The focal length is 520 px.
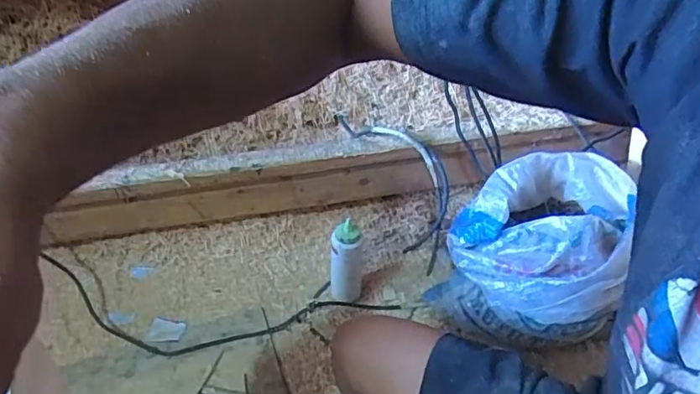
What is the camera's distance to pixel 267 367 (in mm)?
811

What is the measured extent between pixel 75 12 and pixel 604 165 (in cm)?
96.1

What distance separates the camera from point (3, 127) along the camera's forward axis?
153mm

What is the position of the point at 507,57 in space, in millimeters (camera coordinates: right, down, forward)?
(81, -72, 267)

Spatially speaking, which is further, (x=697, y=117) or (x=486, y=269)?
(x=486, y=269)

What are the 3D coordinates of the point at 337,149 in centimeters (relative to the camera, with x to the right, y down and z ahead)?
(-2.1, -8.4, 91.5)

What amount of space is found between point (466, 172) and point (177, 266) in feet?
1.914

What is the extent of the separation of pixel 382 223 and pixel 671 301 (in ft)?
2.705

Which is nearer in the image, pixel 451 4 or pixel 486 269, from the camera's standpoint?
pixel 451 4

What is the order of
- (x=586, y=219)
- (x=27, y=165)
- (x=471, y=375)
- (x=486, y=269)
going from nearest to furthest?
1. (x=27, y=165)
2. (x=471, y=375)
3. (x=586, y=219)
4. (x=486, y=269)

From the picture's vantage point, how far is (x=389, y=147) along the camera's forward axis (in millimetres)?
924

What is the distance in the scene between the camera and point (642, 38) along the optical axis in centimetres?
22.1

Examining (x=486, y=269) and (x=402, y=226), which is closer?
(x=486, y=269)

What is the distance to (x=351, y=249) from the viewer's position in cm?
84.4

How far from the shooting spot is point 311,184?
948mm

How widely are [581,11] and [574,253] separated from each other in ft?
1.679

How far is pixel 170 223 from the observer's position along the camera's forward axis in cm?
95.6

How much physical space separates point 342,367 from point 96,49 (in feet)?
1.920

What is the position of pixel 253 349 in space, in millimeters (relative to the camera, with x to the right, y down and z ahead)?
(-156, 247, 834)

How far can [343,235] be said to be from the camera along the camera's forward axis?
83.3 centimetres

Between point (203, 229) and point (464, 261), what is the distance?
49.9 cm

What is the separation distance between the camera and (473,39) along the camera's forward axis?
267 mm

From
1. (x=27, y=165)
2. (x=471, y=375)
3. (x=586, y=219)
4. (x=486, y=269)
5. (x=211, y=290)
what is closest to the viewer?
(x=27, y=165)
